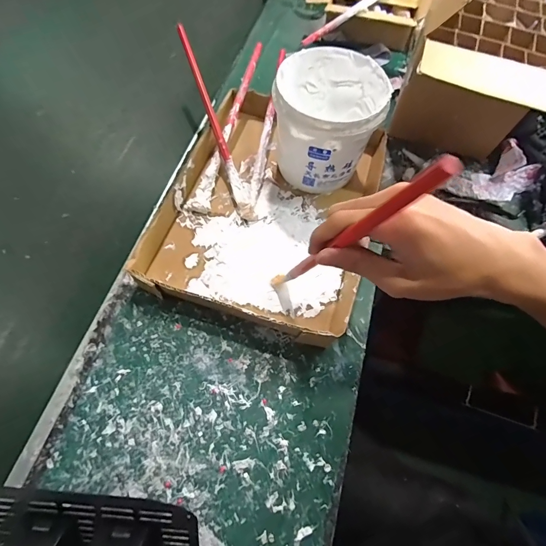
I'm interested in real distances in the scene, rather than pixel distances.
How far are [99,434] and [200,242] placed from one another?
0.22 metres

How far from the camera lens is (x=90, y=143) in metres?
1.12

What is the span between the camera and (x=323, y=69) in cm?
39.9

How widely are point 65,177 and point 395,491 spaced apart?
4.010 ft

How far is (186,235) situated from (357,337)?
229mm

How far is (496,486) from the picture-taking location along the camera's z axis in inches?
32.29

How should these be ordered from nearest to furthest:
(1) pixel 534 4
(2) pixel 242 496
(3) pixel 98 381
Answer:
(2) pixel 242 496
(3) pixel 98 381
(1) pixel 534 4

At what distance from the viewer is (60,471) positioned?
0.983ft

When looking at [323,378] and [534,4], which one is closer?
[323,378]

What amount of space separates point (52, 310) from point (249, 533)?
108.1cm

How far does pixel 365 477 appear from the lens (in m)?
0.47

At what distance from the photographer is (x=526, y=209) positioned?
425 mm

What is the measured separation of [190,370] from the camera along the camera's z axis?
13.37 inches

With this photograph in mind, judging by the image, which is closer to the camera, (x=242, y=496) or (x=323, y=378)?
(x=242, y=496)

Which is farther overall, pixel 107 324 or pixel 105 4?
pixel 105 4

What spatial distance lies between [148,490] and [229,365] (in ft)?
0.41

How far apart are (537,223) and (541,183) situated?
0.170ft

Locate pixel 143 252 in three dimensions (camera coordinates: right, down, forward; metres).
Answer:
(-0.140, -0.022, 0.361)

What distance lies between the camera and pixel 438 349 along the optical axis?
36.95 inches

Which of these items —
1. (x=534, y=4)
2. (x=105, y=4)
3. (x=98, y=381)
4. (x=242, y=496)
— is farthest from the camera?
(x=105, y=4)

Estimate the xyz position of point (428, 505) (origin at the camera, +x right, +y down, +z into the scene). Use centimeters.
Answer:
(20.0, 29.9, 43.0)

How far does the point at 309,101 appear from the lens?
1.357ft

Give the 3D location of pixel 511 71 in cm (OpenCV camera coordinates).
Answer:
(24.1, -20.3, 33.8)
